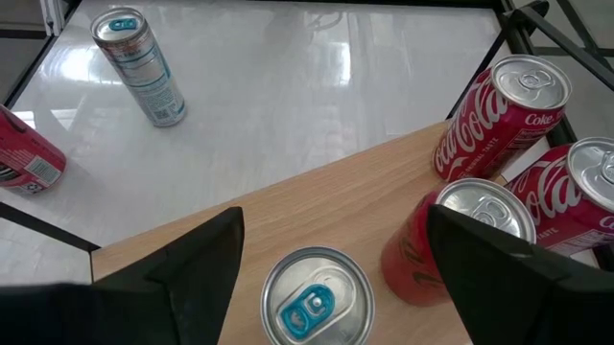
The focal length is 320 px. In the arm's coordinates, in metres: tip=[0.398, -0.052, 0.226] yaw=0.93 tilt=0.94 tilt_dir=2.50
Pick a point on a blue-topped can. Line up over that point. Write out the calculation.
Blue-topped can: at (318, 302)
Where the gripper would land: (327, 264)
Gap right in the image ~ -0.004 m
Gap up in the image ~ -0.016 m
Image right, in the arm's axes = (cos(yaw), sin(yaw)) = (cos(0.93), sin(0.93)) = (0.598, 0.802)
Image up, in the arm's axes = (-sin(yaw), cos(yaw)) = (-0.802, 0.598)
Move = gap right * image right + gap up * image up = -0.004 * (0.598, 0.802) + (-0.016) * (-0.802, 0.598) = (0.010, -0.013) m
Target = tip + move = (0.398, -0.052) + (0.010, -0.013) = (0.408, -0.065) m
Distance to move = sqrt(0.010**2 + (-0.013)**2) = 0.016 m
Lined up before the move (within 0.02 m)? 0.016 < 0.02, so yes
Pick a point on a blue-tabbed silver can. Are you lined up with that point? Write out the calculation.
Blue-tabbed silver can: at (122, 34)
Where the gripper would land: (327, 264)
Gap right in the image ~ -0.187 m
Gap up in the image ~ 0.231 m
Image right, in the arm's axes = (cos(yaw), sin(yaw)) = (cos(0.93), sin(0.93)) = (0.598, 0.802)
Image up, in the arm's axes = (-sin(yaw), cos(yaw)) = (-0.802, 0.598)
Move = gap right * image right + gap up * image up = -0.187 * (0.598, 0.802) + 0.231 * (-0.802, 0.598) = (-0.297, -0.012) m
Target = tip + move = (0.398, -0.052) + (-0.297, -0.012) = (0.101, -0.064) m
Distance to move = sqrt((-0.297)**2 + (-0.012)**2) = 0.297 m
Lined up (within 0.02 m)? 0.297 >= 0.02, so no
